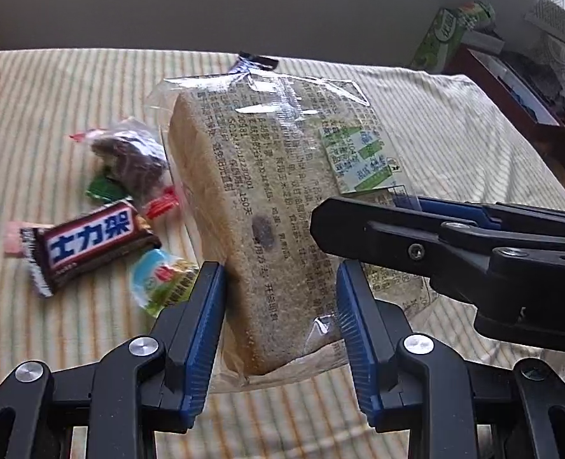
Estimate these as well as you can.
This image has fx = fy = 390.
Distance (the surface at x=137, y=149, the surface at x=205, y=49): 66.2 cm
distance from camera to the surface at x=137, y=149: 23.0 cm
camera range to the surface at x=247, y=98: 13.6 cm
